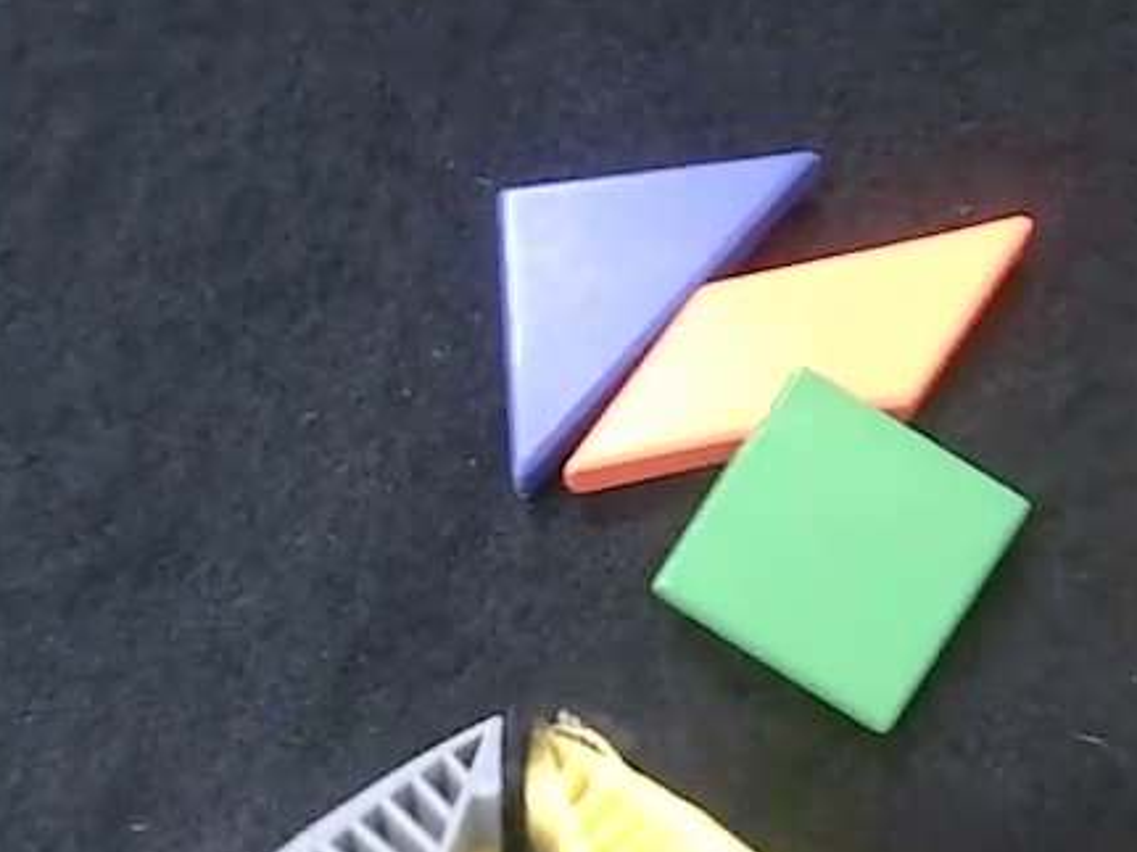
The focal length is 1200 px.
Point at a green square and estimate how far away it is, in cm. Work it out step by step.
Position in the image: (840, 549)
Edge pixels: (723, 472), (959, 622)
Size in pixels = √((959 − 723)² + (622 − 472)²) = 280 px
Actual size ≈ 3.5 cm
Distance = focal length × actual size / size in pixels = 1200 × 3.5 / 280 = 15.0 cm
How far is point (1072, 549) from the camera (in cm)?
16.2
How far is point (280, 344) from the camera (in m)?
0.181
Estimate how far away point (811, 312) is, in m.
0.165
